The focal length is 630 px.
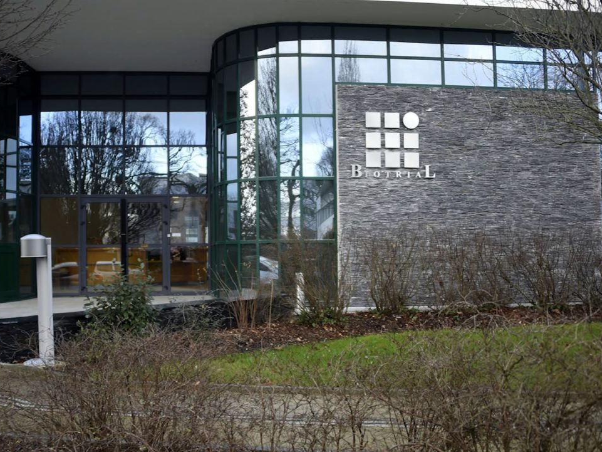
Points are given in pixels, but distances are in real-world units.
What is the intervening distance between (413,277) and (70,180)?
10.4m

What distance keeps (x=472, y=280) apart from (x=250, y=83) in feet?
21.8

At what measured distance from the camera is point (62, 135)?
1706 cm

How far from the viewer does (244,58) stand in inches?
569

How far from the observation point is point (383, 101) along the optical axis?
14015 mm

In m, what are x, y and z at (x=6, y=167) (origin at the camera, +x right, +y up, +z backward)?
(-7.73, 1.53, -16.08)

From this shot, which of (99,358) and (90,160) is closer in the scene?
(99,358)

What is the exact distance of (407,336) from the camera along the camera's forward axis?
4.74m

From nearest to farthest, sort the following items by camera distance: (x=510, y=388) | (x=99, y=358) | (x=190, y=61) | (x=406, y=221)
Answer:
(x=510, y=388)
(x=99, y=358)
(x=406, y=221)
(x=190, y=61)

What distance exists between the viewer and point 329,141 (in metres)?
14.0

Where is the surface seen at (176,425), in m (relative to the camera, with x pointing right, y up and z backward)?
(-0.75, -1.20, -3.74)

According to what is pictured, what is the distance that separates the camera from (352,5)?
1332 centimetres

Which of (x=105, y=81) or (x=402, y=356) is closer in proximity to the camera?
(x=402, y=356)

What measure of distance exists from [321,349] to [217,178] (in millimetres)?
8137

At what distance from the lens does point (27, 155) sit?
16906mm

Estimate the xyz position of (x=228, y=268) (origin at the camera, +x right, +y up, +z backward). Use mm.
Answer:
(-1695, -991, -14571)

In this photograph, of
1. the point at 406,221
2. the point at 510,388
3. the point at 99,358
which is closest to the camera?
the point at 510,388

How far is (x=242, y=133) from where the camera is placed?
14413mm

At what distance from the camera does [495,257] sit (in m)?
11.9

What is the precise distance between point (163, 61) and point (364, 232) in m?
7.46

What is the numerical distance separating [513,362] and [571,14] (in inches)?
284

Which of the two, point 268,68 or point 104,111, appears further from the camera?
point 104,111

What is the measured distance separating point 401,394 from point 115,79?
15.7 meters
